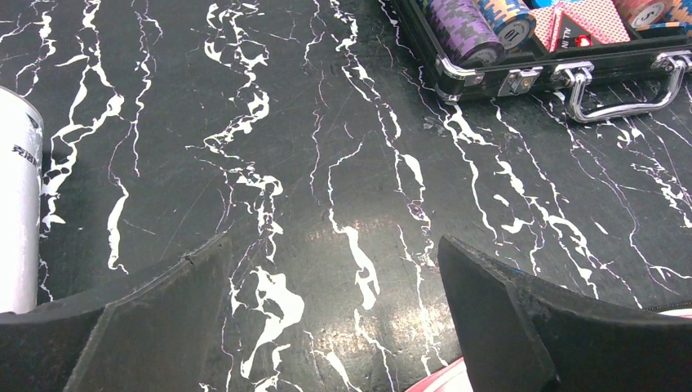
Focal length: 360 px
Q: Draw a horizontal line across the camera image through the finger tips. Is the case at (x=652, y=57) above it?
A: Yes.
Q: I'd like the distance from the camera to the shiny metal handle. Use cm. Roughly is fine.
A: The distance between the lens and the shiny metal handle is 26cm.
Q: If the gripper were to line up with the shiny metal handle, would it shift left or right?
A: With respect to the fingers, the shiny metal handle is located on the right.
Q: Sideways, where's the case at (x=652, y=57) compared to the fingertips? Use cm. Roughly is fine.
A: The lateral offset of the case from the gripper fingertips is 26cm right.
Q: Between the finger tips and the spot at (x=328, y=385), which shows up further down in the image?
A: The spot at (x=328, y=385) is further down in the image.
